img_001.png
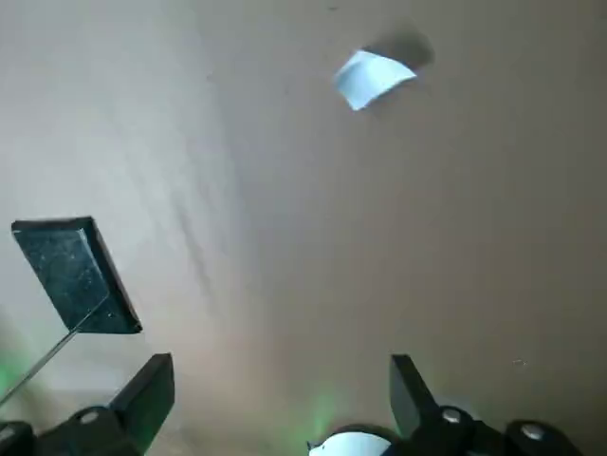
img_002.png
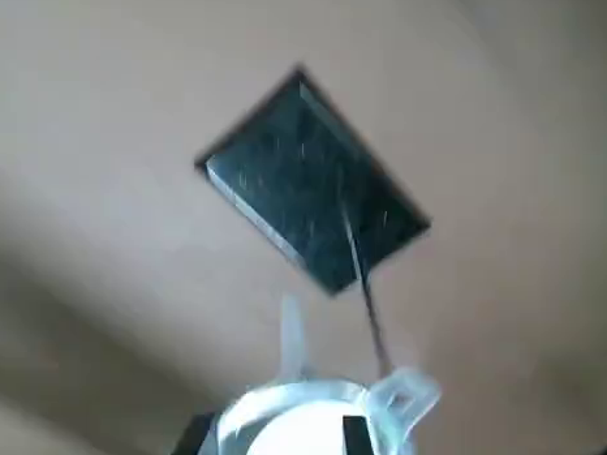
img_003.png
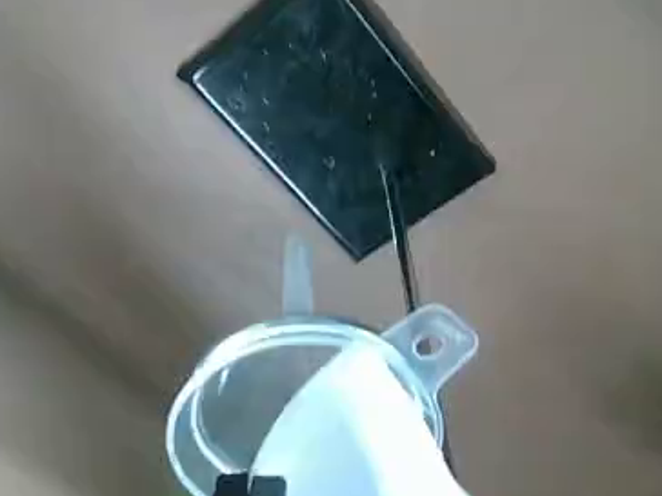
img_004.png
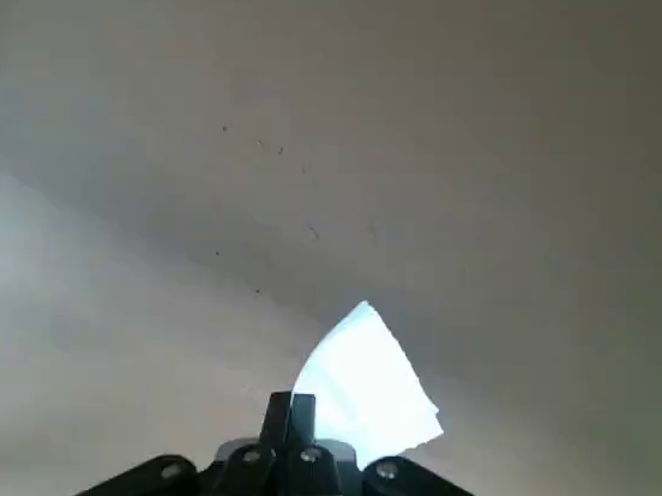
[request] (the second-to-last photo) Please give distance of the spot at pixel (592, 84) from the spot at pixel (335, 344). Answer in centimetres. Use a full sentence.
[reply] The actual distance between the spot at pixel (592, 84) and the spot at pixel (335, 344) is close to 39.1 centimeters.
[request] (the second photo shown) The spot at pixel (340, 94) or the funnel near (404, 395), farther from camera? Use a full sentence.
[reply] Comparing how far the spot at pixel (340, 94) and the funnel near (404, 395) are from the camera, the farther is the spot at pixel (340, 94).
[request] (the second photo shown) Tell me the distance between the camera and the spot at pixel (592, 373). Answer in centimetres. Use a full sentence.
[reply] Along the camera's viewing axis, the spot at pixel (592, 373) is 64.0 centimeters out.
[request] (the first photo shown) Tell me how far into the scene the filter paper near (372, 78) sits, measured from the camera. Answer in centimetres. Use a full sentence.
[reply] From the lens, the filter paper near (372, 78) is about 35.3 centimeters away.
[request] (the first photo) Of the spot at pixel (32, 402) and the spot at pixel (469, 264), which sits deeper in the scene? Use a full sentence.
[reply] Measured from the camera, the farther of the spot at pixel (32, 402) and the spot at pixel (469, 264) is the spot at pixel (32, 402).
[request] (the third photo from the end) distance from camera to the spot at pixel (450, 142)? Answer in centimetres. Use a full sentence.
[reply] Along the camera's viewing axis, the spot at pixel (450, 142) is 48.8 centimeters out.
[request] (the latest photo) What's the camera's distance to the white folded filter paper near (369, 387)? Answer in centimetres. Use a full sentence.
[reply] The white folded filter paper near (369, 387) sits 17.8 centimeters from the camera.
